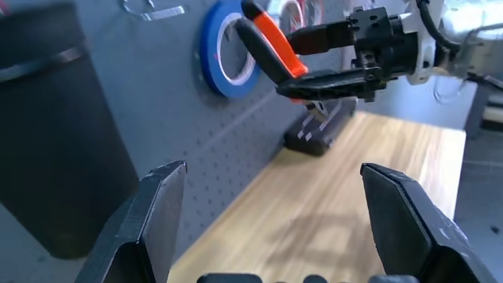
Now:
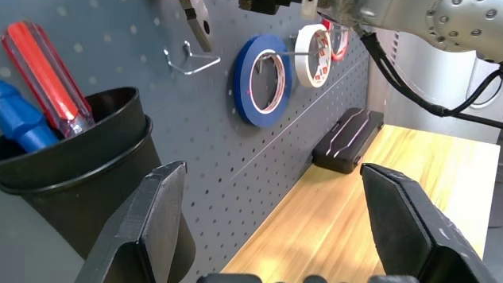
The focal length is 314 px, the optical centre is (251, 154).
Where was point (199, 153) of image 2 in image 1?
[162, 118]
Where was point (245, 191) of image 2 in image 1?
[213, 168]
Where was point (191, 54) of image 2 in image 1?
[150, 2]
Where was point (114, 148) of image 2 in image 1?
[36, 52]
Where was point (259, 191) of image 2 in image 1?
[228, 169]
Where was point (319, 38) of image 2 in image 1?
[292, 12]
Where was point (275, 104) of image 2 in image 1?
[245, 76]
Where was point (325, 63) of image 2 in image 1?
hidden
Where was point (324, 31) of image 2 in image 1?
[297, 4]
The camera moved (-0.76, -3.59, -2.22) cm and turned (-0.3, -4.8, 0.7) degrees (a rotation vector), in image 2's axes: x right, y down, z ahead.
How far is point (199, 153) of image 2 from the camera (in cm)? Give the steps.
In image 1: (162, 118)
Lens distortion: small
Corrected for the turn = (162, 118) rotated by (0.3, 4.8, -0.7) degrees = (189, 118)
Shift in y = 118 − 153 = -35 px
Pixels from centre = 118 − 154 = -36 px
Depth = (focal length × move down − pixels from centre × move ahead) / shift = (314 × (-3.59) − (-36) × (-2.22)) / (-35) = (-1127.26 − 79.92) / (-35) = -1207.18 / (-35) = 34.5 cm
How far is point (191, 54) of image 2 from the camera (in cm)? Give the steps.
In image 1: (150, 2)
Lens distortion: small
Corrected for the turn = (150, 2) rotated by (0.3, 4.8, -0.7) degrees = (176, 5)
Shift in y = 5 − 54 = -49 px
Pixels from centre = 5 − 154 = -149 px
Depth = (focal length × move down − pixels from centre × move ahead) / shift = (314 × (-3.59) − (-149) × (-2.22)) / (-49) = (-1127.26 − 330.78) / (-49) = -1458.04 / (-49) = 29.8 cm
